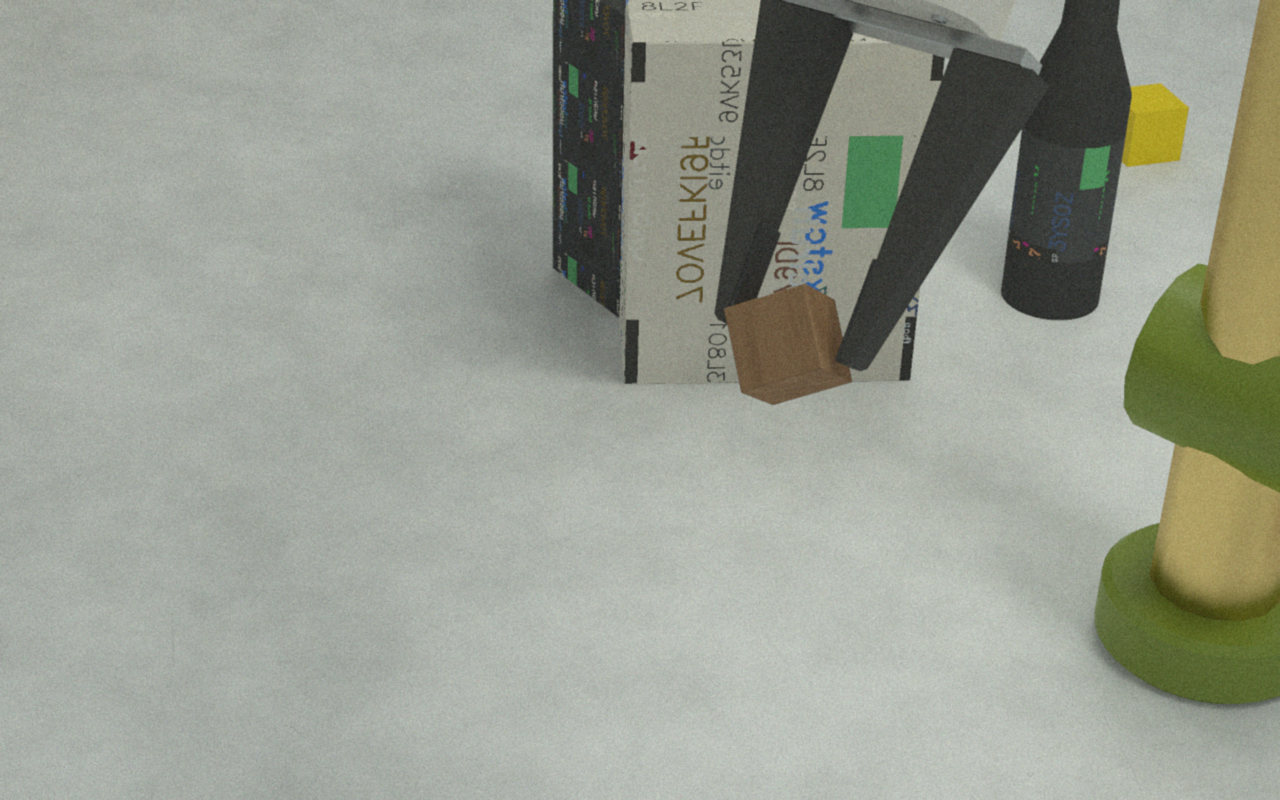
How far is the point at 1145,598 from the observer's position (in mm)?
1024

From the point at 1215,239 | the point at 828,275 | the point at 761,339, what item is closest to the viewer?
the point at 761,339

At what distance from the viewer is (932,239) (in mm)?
657

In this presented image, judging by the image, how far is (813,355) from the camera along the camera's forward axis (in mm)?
658

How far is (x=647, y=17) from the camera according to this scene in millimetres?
1148

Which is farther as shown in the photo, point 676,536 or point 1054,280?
point 1054,280

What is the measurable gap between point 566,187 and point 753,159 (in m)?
0.62

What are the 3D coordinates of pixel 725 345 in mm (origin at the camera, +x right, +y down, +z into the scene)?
(48, -31, 1224)

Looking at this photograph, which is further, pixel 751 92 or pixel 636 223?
pixel 636 223

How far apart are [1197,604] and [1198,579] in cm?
1.4

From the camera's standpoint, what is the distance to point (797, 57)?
0.68 m

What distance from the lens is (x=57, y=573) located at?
42.46 inches

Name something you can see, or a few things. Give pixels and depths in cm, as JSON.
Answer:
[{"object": "cube", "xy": [1154, 126], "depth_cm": 146.8}]

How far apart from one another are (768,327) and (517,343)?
0.61 m

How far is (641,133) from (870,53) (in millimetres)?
127

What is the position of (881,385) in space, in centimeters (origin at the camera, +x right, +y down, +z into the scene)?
(13.8, -0.8, 124.1)

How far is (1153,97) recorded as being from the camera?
4.854 feet

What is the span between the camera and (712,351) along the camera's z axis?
4.023ft
